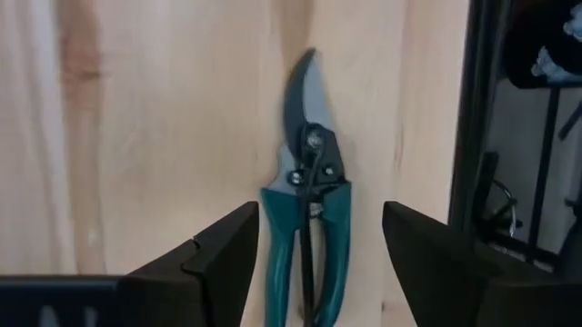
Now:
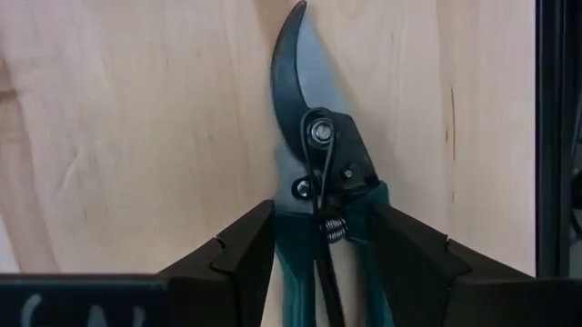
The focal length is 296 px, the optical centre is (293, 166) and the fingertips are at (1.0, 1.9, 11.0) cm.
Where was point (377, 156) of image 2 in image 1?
[348, 162]
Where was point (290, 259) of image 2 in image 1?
[279, 226]
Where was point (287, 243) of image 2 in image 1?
[279, 214]
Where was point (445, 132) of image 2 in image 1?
[395, 151]
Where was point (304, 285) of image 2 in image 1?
[287, 248]
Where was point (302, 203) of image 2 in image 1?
[293, 187]
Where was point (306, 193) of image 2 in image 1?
[297, 180]
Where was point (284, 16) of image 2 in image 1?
[299, 53]
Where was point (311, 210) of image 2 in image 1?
[299, 194]
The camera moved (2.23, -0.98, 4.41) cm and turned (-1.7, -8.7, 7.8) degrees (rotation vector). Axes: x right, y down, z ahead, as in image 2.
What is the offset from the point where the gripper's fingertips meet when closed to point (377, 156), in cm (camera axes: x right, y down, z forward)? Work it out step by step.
Match in image 1: (348, 162)
Lens distortion: small
Corrected for the turn = (348, 162) rotated by (1.7, 8.7, -7.8) degrees = (394, 142)
Parallax in x = 394 − 377 = 17 px
Pixels from centre = 394 − 293 = 101 px
Depth = (focal length × move right − pixels from centre × move ahead) ÷ parallax = (296 × 2.23 − 101 × 4.41) ÷ 17 = (660.08 − 445.41) ÷ 17 = 214.67 ÷ 17 = 12.6 cm
Right of the camera = (x − centre x) × depth ÷ focal length = (377 − 293) × 12.6 ÷ 296 = 3.6 cm
Down from the camera = (y − centre y) × depth ÷ focal length = (156 − 166) × 12.6 ÷ 296 = -0.4 cm
From the fingertips = (right, down, depth) − fingertips = (3.6, -0.4, 12.6) − (1.0, 1.9, 11.0) = (2.6, -2.3, 1.6) cm
If I closed now, would that point be between the fingertips? no
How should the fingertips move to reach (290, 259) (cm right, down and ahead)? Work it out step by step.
Match in image 1: (279, 226)
Lens distortion: small
Corrected for the turn = (279, 226) rotated by (1.7, 8.7, -7.8) degrees = (332, 216)
Parallax in y = 216 − 259 = -43 px
Pixels from centre = 216 − 166 = 50 px
Depth = (focal length × move down − pixels from centre × move ahead) ÷ parallax = (296 × (-0.98) − 50 × 4.41) ÷ (-43) = (-290.08 − 220.5) ÷ (-43) = -510.58 ÷ (-43) = 11.9 cm
Right of the camera = (x − centre x) × depth ÷ focal length = (290 − 293) × 11.9 ÷ 296 = -0.1 cm
Down from the camera = (y − centre y) × depth ÷ focal length = (259 − 166) × 11.9 ÷ 296 = 3.7 cm
From the fingertips = (right, down, depth) − fingertips = (-0.1, 3.7, 11.9) − (1.0, 1.9, 11.0) = (-1.1, 1.8, 0.9) cm
If I closed now, would that point be between the fingertips? no
